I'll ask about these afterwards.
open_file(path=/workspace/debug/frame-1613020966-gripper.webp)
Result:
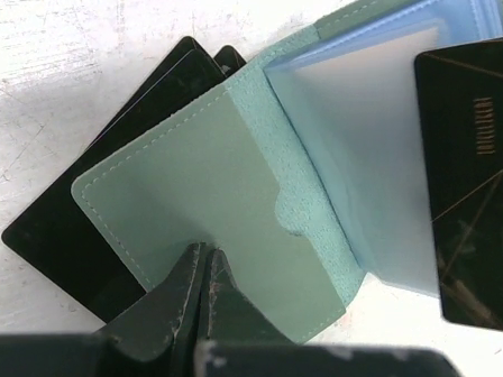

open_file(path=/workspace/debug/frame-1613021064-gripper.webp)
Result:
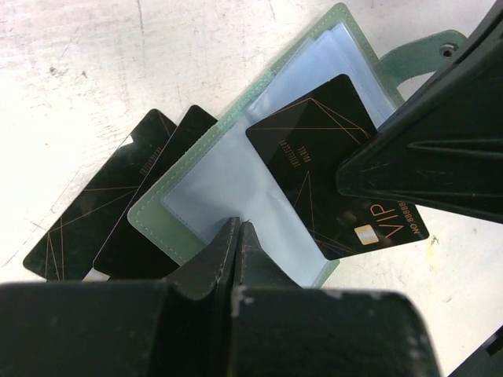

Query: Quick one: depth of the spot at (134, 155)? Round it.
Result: Around 5 inches.
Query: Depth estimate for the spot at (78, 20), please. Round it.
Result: The camera is 5 inches from the spot at (78, 20).
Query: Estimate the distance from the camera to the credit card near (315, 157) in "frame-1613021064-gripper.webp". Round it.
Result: Around 6 inches.
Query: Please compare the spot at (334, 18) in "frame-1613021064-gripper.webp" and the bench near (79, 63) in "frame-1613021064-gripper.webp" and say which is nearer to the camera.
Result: The bench near (79, 63) in "frame-1613021064-gripper.webp" is closest.
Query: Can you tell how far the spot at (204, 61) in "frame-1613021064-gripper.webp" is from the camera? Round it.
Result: 6 inches or so.
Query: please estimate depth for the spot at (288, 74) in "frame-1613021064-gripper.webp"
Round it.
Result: Approximately 6 inches.
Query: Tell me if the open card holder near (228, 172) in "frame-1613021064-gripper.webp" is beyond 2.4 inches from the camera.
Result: Yes
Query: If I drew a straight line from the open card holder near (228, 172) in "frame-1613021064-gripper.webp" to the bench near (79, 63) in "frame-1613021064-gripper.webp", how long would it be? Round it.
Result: They're about 3 inches apart.
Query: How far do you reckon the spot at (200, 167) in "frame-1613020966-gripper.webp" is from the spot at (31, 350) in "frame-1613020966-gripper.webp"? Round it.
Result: About 4 inches, straight-line.
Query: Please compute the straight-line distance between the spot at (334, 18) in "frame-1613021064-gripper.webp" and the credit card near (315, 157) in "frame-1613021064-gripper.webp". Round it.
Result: About 4 inches, straight-line.
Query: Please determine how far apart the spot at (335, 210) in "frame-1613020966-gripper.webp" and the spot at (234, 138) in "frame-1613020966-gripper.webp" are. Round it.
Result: About 2 inches.
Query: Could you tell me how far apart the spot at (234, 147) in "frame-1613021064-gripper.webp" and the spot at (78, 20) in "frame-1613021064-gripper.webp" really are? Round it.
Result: Roughly 3 inches in a straight line.
